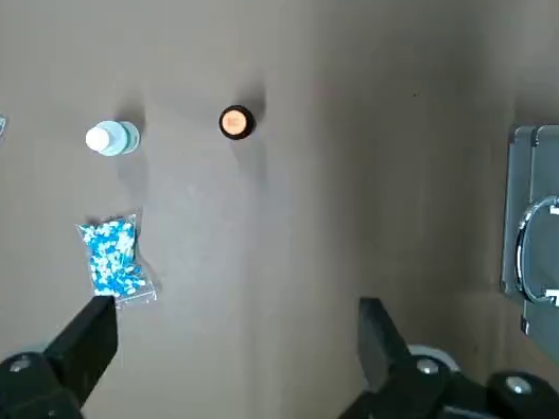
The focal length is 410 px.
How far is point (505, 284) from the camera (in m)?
0.599
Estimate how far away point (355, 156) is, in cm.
60.0
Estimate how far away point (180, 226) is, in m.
0.617
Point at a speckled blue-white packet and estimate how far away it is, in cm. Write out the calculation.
Position in the image: (119, 275)
Edges: (106, 221), (129, 303)
Span in the image = √((129 − 106)² + (303 − 221)²) = 85 px
Physical span ≈ 13.1 cm
Distance from the camera = focal length × physical span / span in the image = 410 × 13.1 / 85 = 63.2 cm
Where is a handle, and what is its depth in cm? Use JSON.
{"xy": [558, 204], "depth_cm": 41.9}
